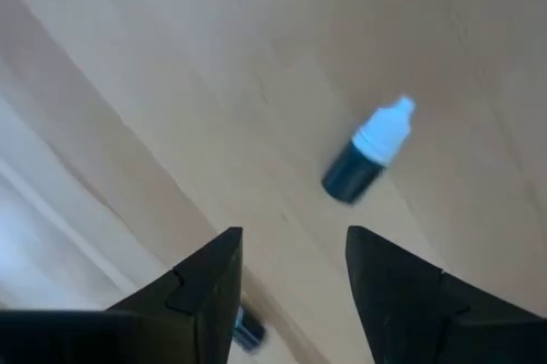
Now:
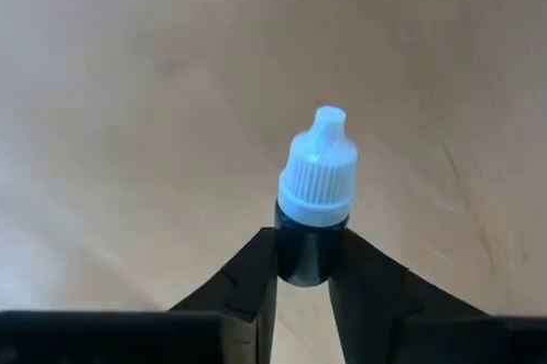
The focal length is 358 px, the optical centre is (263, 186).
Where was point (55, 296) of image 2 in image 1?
[169, 254]
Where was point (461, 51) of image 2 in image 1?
[511, 37]
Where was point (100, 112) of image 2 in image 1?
[240, 91]
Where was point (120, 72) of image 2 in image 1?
[260, 60]
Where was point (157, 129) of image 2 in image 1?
[279, 103]
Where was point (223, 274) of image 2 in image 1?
on the gripper
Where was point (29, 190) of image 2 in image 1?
[173, 155]
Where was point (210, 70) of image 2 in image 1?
[324, 58]
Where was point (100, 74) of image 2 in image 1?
[245, 62]
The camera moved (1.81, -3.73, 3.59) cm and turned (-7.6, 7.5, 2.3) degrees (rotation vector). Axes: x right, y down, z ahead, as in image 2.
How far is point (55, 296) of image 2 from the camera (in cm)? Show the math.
Match in image 1: (169, 254)
Lens distortion: small
Corrected for the turn = (169, 254) rotated by (7.6, -7.5, -2.3) degrees = (121, 212)
Disparity in y = 212 - 296 = -84 px
Pixels from centre = 212 - 186 = 26 px
Depth = (focal length × move down - pixels from centre × move ahead) / disparity = (358 × (-3.73) - 26 × 3.59) / (-84) = (-1335.34 - 93.34) / (-84) = -1428.68 / (-84) = 17.0 cm
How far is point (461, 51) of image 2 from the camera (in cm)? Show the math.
Match in image 1: (511, 37)
Lens distortion: small
Corrected for the turn = (511, 37) rotated by (7.6, -7.5, -2.3) degrees = (454, -17)
Disparity in y = -17 - 51 = -68 px
Pixels from centre = -17 - 186 = -203 px
Depth = (focal length × move down - pixels from centre × move ahead) / disparity = (358 × (-3.73) - (-203) × 3.59) / (-68) = (-1335.34 - (-728.77)) / (-68) = -606.57 / (-68) = 8.9 cm
